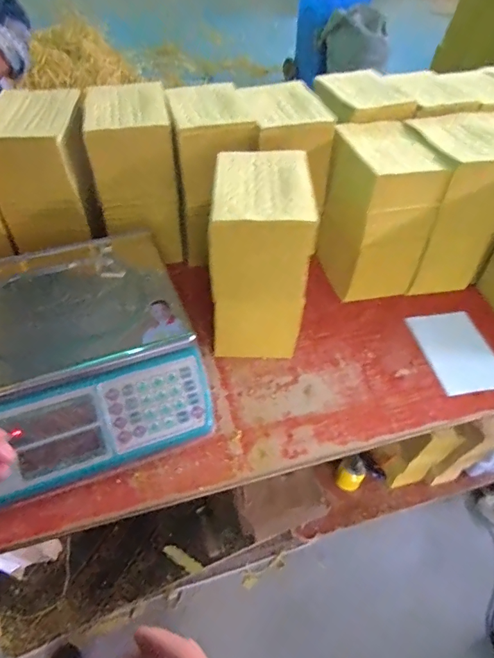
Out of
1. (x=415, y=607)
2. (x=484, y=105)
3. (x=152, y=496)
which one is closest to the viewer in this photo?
(x=152, y=496)

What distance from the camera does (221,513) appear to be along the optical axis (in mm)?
936

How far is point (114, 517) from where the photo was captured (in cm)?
48.0

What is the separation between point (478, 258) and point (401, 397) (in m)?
0.292

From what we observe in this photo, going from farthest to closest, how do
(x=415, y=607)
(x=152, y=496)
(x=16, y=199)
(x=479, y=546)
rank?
1. (x=479, y=546)
2. (x=415, y=607)
3. (x=16, y=199)
4. (x=152, y=496)

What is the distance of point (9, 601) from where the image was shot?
832 mm

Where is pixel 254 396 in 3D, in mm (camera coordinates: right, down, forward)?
(10, 94, 577)

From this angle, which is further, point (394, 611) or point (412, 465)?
point (394, 611)

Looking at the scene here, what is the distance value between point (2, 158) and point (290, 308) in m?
0.442

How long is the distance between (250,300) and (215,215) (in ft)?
0.431

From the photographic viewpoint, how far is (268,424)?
0.553 meters

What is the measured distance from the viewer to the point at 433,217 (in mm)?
625

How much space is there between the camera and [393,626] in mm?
1130

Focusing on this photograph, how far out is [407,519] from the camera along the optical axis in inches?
51.71

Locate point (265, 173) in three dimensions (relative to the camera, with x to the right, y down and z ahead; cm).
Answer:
(2.4, -19.7, 52.5)

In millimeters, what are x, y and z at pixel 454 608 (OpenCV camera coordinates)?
(574, 774, 1143)

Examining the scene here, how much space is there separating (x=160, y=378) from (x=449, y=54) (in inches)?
92.04

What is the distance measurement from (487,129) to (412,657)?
124.3cm

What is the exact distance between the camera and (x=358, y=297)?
0.693 meters

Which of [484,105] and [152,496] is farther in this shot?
[484,105]

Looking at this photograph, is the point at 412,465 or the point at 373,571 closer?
the point at 412,465

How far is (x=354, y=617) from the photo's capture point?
1.167 meters

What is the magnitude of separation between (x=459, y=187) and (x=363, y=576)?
1122 mm
